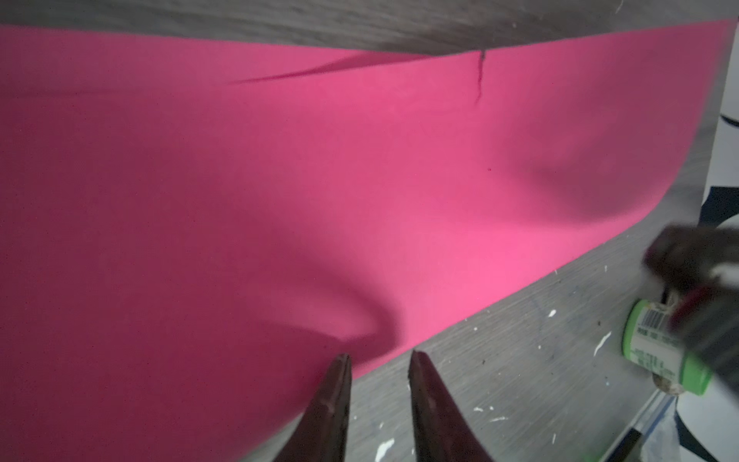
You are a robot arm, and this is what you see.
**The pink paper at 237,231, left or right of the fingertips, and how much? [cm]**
3.8 to the left

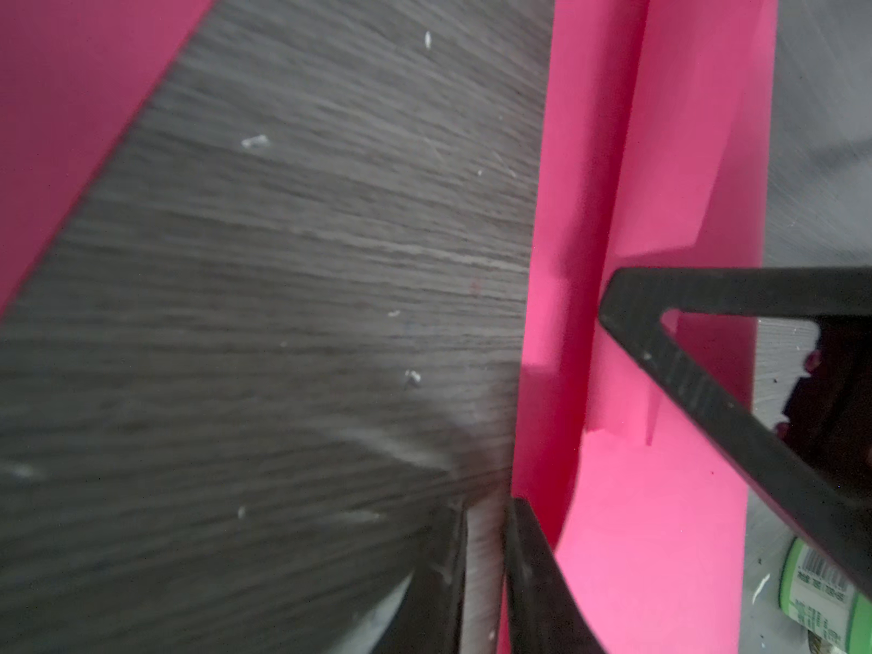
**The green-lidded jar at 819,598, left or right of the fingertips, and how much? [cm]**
26.6 to the right

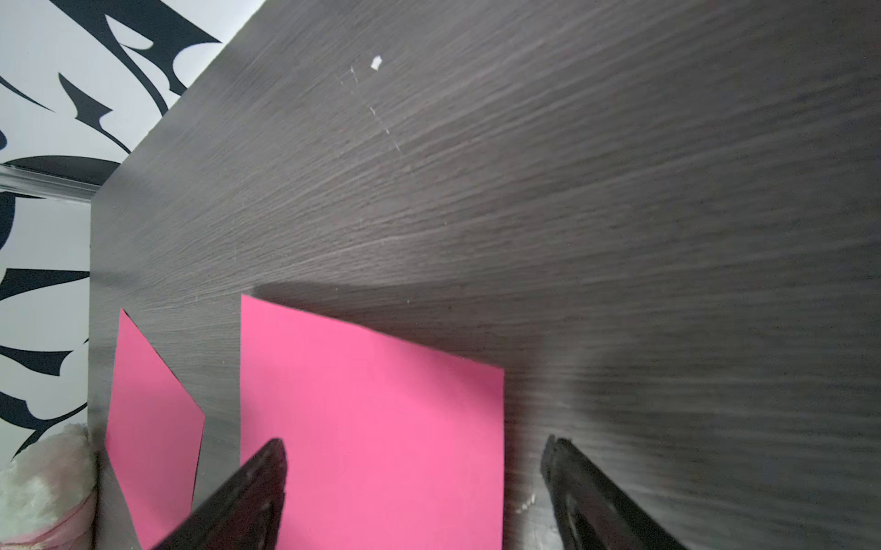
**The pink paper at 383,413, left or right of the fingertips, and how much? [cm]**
2.3 to the left

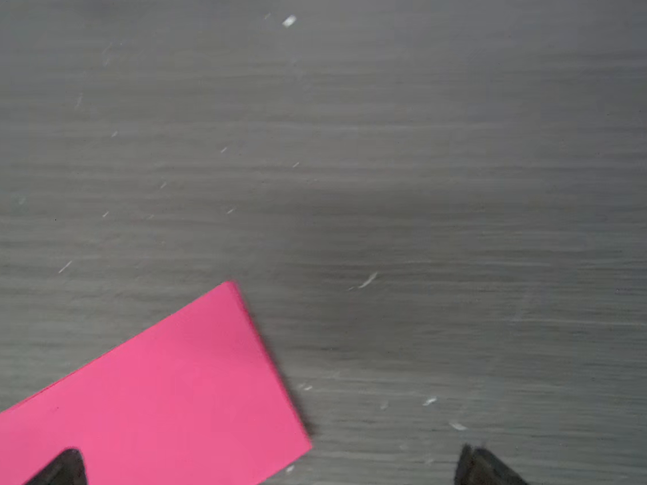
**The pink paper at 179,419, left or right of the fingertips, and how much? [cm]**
6.3 to the left

